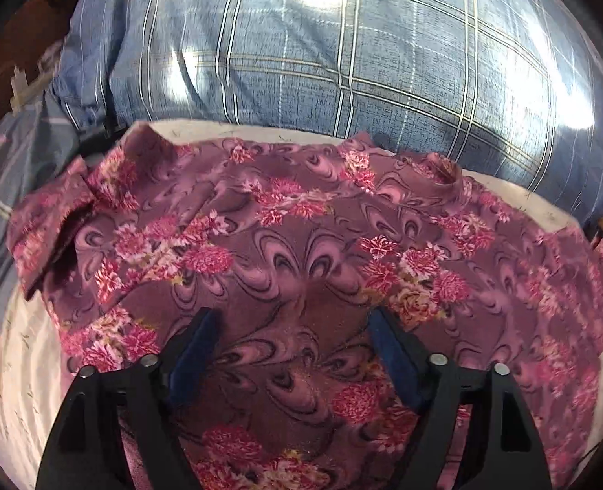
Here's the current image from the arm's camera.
1. How far does the spot at <296, 284> lie from the point of view of this shot, in cm? Leave out the unit.
13.0
2. Can you see a blue plaid pillow? Answer yes or no.
Yes
